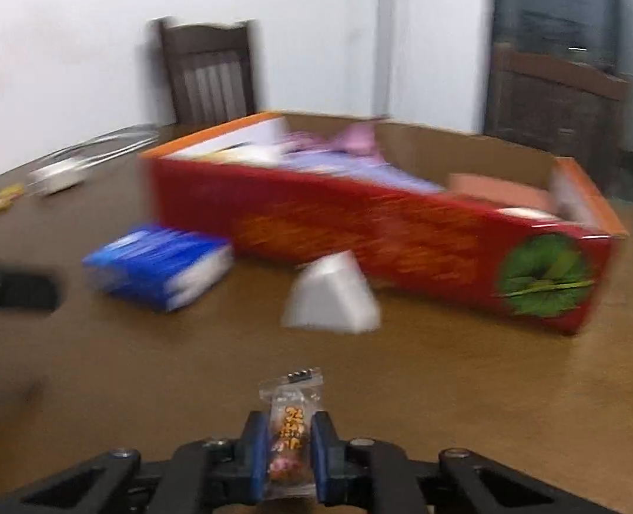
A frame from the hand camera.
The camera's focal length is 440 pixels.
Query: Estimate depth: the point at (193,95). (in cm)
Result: 93.9 cm
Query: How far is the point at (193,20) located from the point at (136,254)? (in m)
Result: 0.938 m
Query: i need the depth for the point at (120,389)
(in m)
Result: 0.192 m
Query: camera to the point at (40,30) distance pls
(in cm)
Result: 59.2 cm
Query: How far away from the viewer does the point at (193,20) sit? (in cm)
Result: 95.5 cm
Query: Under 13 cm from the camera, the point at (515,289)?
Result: nope
